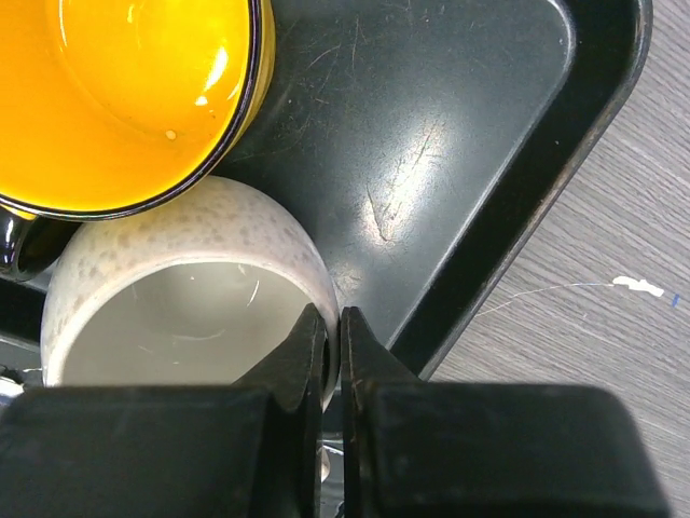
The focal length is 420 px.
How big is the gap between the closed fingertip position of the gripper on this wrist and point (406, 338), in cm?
8.2

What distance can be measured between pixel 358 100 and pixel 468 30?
0.050m

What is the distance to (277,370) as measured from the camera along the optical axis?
88mm

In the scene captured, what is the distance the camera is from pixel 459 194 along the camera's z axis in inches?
7.63

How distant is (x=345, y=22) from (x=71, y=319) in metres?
0.139

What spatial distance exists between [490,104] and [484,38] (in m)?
0.025

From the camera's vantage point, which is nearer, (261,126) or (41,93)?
(41,93)

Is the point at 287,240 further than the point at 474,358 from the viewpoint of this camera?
No

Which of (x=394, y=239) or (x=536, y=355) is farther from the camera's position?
(x=536, y=355)

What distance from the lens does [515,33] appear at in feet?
0.548

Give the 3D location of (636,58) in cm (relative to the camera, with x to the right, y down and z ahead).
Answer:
(10.8, -7.4, 15.2)

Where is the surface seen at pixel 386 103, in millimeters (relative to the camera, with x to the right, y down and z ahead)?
(20, -67, 175)

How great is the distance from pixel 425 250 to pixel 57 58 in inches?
6.40

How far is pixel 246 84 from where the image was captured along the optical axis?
0.091m

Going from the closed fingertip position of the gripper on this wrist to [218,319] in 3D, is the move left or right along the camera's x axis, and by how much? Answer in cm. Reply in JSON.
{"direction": "left", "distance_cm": 5.1}

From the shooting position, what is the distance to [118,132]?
0.150 metres

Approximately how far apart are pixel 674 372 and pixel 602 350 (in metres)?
0.054

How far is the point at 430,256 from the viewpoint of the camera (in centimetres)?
20.6

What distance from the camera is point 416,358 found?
0.690 feet

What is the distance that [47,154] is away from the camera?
0.119 meters

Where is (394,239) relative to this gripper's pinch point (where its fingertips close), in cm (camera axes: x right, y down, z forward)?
(2.8, -3.0, 5.1)

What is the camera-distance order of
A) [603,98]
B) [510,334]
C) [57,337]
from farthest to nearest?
[510,334] > [603,98] > [57,337]

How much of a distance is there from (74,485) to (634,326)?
0.274 m

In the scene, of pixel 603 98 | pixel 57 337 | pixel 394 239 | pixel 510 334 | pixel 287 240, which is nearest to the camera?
pixel 57 337

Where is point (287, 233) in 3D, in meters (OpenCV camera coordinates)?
(-0.016, -0.009, 0.130)

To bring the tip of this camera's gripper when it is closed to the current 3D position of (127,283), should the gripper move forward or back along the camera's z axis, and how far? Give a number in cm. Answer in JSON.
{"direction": "back", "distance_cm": 4.6}

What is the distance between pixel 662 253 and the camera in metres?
0.215
